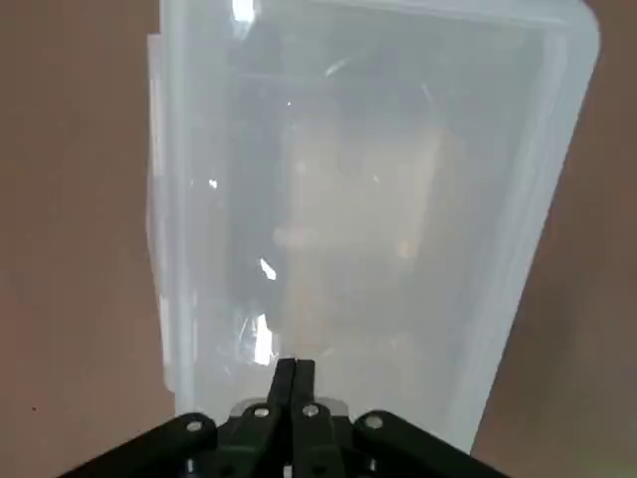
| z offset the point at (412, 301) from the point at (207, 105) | 2 in |
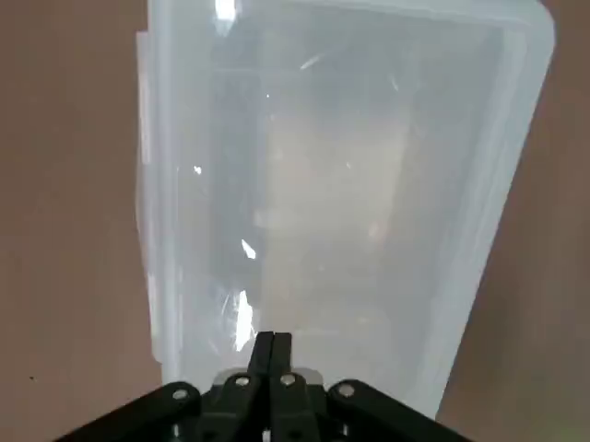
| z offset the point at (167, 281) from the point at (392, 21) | 2 in |
